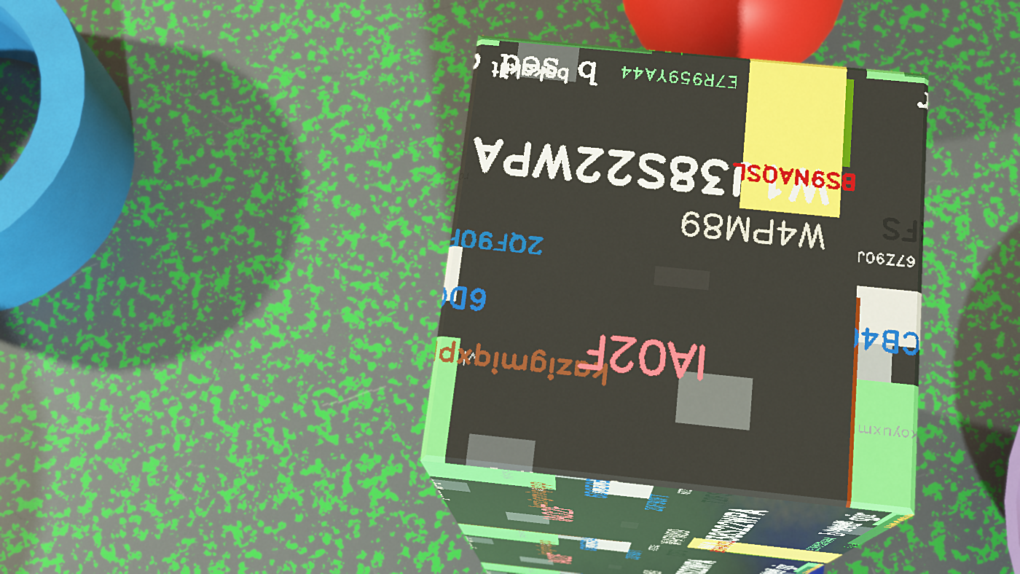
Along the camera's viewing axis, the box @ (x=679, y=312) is 209 mm out.
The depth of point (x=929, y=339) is 413 mm.
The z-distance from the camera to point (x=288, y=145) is 439 mm.
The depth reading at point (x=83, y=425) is 415 mm.
